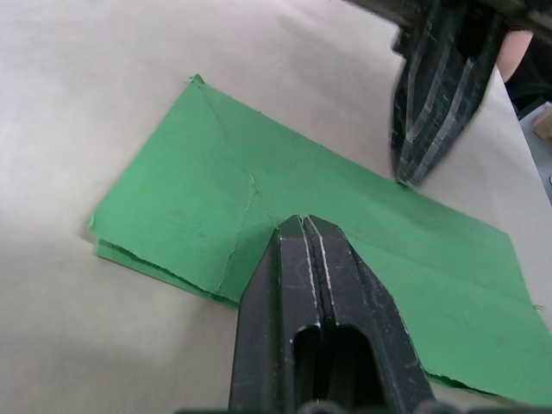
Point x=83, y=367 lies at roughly 0.071 metres from the camera.
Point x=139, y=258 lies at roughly 0.084 metres from the camera.
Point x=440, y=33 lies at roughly 0.119 metres from the camera.
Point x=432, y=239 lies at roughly 0.124 metres from the camera.
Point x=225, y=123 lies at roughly 0.120 metres from the camera.
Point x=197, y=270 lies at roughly 0.085 metres from the camera.
